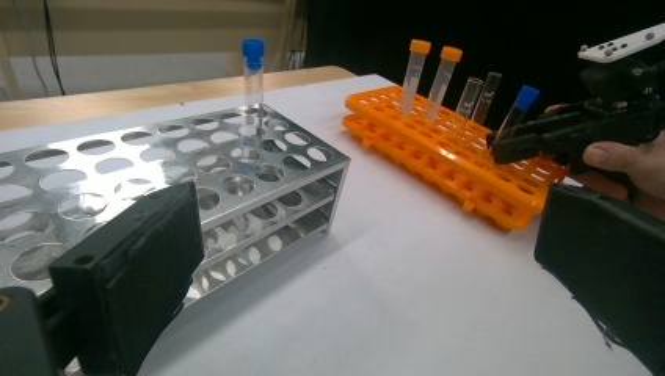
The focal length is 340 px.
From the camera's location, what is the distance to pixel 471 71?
1139 millimetres

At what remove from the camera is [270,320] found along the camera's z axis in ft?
0.700

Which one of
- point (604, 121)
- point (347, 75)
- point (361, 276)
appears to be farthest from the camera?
point (347, 75)

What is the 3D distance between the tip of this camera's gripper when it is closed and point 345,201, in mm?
217

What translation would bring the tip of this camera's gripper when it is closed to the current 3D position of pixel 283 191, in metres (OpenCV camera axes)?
(-0.040, 0.000, 0.095)

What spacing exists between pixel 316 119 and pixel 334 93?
112 millimetres

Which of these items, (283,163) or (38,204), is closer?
(38,204)

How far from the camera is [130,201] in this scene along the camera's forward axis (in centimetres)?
16.7

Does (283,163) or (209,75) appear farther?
(209,75)

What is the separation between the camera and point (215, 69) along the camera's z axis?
215.1 centimetres

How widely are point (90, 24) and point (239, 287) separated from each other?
1472 millimetres

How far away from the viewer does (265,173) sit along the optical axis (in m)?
0.214

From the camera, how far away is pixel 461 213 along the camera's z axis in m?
0.354

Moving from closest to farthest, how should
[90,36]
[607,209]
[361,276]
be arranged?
[607,209], [361,276], [90,36]

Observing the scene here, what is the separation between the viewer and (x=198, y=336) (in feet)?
0.642

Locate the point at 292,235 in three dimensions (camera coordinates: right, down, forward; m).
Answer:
(-0.029, 0.035, 0.252)

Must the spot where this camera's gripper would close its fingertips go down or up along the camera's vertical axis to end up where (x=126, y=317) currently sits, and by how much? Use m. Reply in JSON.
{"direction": "down", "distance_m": 0.021}

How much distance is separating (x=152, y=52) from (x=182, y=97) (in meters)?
1.206

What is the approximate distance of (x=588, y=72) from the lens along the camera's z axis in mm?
320

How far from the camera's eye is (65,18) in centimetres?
118.6

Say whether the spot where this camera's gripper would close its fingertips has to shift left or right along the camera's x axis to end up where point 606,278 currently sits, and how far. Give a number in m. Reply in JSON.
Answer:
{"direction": "right", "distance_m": 0.049}

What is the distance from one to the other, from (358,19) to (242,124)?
53.89 inches

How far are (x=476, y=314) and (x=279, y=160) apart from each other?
0.601 ft

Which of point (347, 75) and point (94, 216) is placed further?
point (347, 75)

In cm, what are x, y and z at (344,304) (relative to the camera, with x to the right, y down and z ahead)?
(0.8, 8.1, 23.5)

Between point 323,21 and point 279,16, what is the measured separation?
1.408 ft

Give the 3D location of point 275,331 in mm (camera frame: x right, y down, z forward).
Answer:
(-35, 88, 209)
